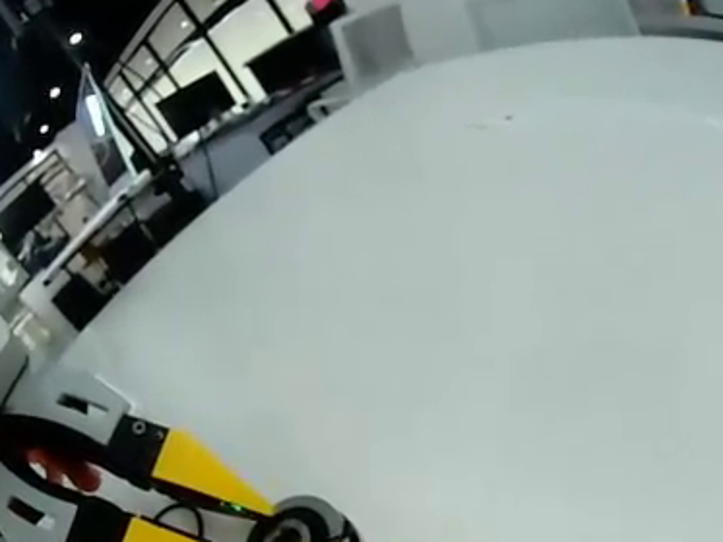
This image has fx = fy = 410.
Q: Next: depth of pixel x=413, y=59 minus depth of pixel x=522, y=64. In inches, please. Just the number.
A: 42.4
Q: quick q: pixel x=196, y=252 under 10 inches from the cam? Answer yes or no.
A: no
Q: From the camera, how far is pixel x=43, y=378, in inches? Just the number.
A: 5.1
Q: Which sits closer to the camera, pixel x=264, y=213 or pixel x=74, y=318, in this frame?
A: pixel x=264, y=213
